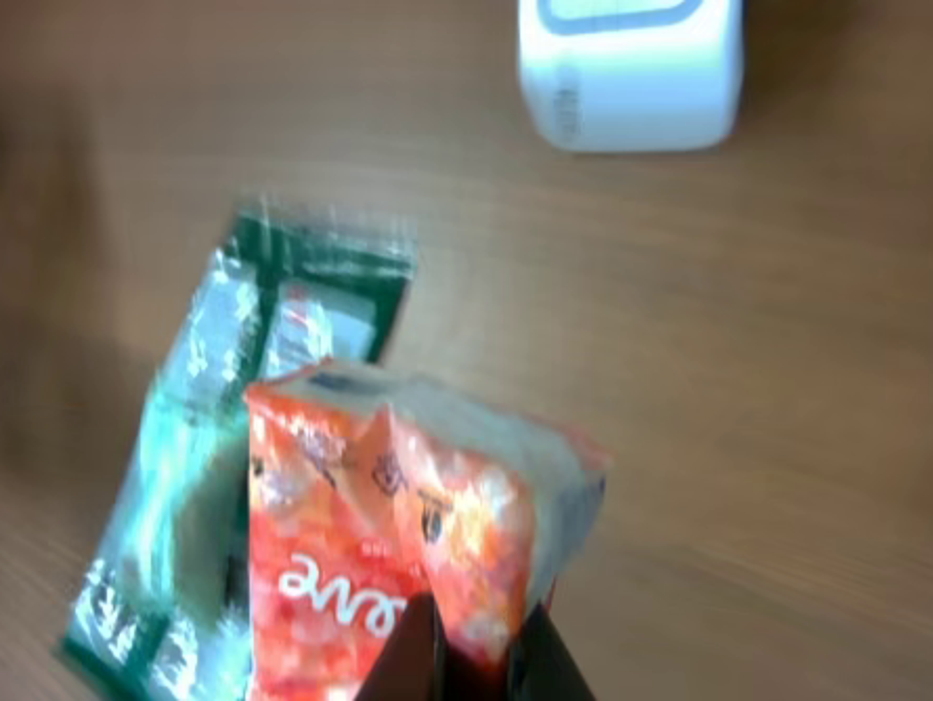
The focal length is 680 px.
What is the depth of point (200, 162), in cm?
44.4
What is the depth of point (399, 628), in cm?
8.0
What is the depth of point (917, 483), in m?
0.25
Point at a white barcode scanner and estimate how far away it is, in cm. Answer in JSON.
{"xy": [632, 64], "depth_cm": 28.0}
